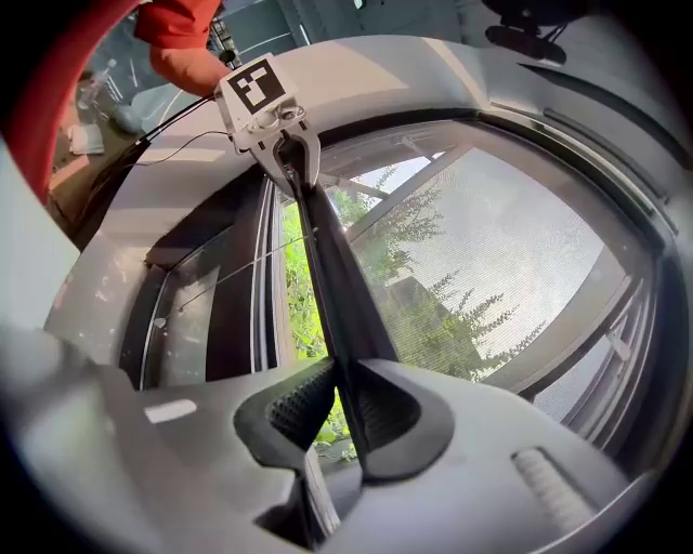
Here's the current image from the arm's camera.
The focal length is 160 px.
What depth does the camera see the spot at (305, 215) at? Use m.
0.176 metres
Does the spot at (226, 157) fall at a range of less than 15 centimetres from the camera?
No
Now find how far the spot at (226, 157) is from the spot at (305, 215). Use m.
0.394 metres
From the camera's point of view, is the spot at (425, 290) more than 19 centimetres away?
Yes
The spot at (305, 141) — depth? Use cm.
19.4 centimetres
